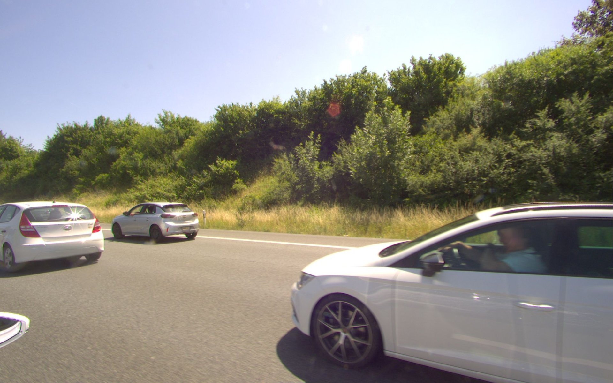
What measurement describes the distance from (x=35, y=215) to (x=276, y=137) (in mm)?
25141

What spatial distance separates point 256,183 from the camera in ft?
85.6

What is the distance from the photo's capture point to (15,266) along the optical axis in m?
6.52

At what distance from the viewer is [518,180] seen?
46.0 feet

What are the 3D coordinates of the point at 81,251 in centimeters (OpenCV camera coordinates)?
(-514, 119, 717)

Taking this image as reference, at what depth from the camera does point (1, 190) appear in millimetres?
53978

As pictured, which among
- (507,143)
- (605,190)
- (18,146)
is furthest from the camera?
(18,146)

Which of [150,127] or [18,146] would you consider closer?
[150,127]

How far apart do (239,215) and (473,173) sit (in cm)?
1240

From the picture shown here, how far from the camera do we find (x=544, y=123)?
1433cm

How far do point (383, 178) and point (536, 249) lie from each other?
13660mm

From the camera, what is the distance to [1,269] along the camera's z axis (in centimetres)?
681

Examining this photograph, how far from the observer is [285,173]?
22785mm

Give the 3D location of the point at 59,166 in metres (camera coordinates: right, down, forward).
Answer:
(-33.73, -4.05, 42.69)

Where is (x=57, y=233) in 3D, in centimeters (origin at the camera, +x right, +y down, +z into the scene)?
(-545, 76, 686)

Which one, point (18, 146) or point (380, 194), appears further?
point (18, 146)

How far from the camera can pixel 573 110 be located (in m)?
13.4

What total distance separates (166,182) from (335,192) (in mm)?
18348

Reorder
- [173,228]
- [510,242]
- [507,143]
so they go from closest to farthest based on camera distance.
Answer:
[510,242], [173,228], [507,143]

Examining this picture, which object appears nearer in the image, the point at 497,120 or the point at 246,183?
the point at 497,120

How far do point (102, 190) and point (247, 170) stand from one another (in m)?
21.0

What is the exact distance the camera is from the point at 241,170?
27.2m

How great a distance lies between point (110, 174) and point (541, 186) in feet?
138
